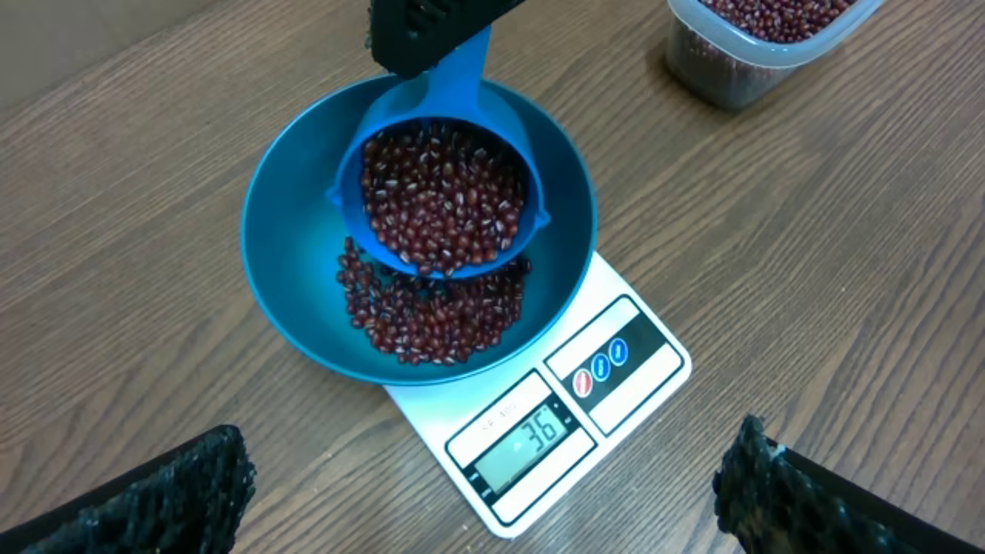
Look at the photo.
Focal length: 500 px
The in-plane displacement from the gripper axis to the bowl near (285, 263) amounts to 0.106 m left and 0.034 m down.
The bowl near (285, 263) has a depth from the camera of 0.255 m.
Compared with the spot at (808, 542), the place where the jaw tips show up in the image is higher.
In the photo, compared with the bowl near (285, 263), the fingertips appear lower.
